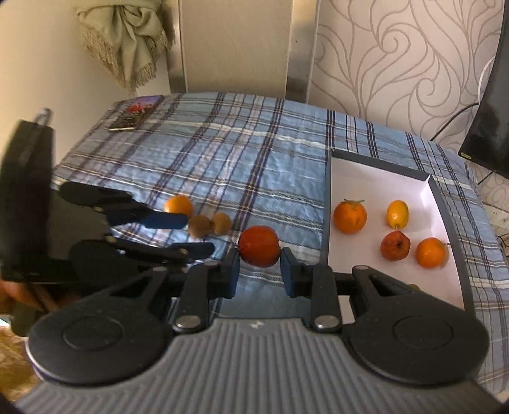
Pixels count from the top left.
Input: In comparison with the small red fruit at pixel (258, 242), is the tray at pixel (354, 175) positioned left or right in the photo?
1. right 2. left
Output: 1. right
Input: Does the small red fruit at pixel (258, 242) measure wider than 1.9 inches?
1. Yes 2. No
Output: 2. No
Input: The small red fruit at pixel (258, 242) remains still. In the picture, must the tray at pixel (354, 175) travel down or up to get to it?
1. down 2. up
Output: 1. down
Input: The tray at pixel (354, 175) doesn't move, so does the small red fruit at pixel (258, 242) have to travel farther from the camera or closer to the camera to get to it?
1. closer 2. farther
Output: 2. farther
